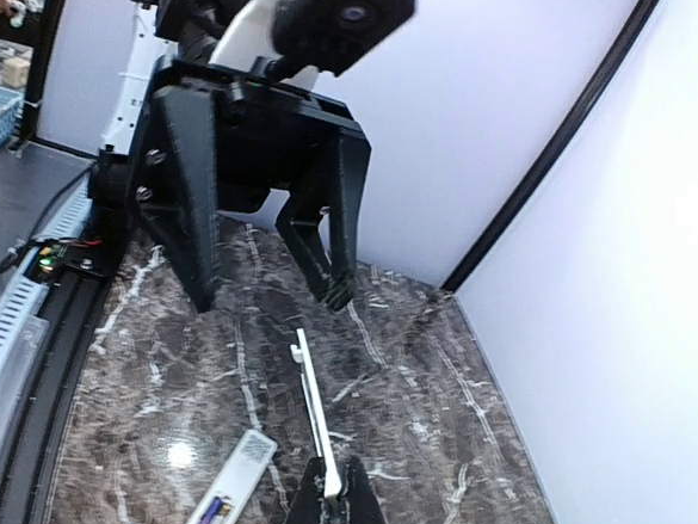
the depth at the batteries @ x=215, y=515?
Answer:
316 mm
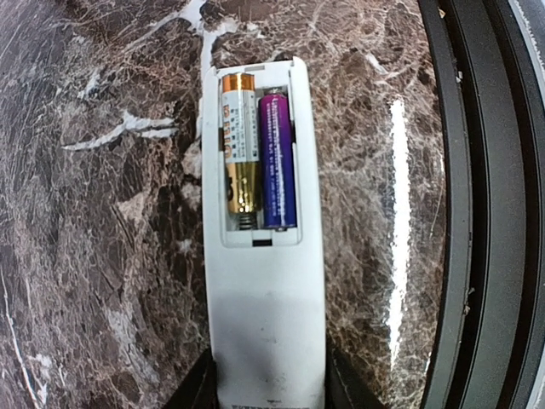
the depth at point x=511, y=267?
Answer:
84 mm
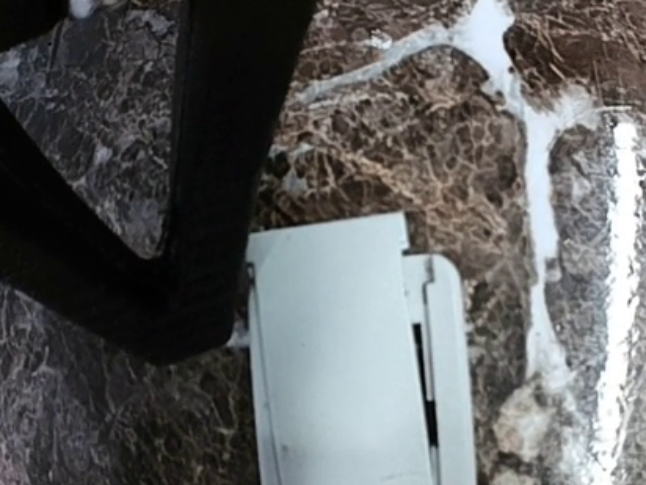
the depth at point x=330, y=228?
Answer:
88 mm
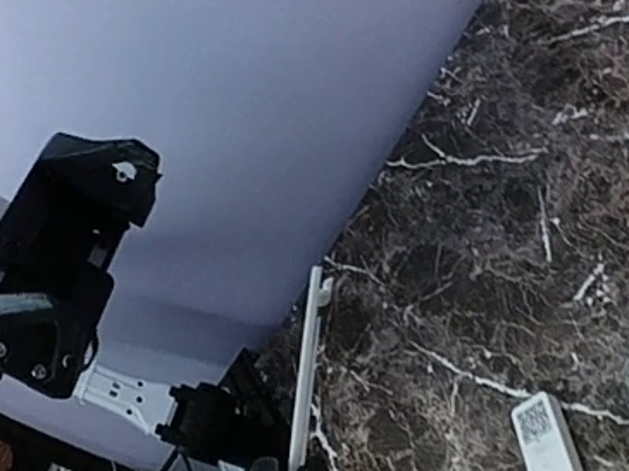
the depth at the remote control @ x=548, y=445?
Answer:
399 mm
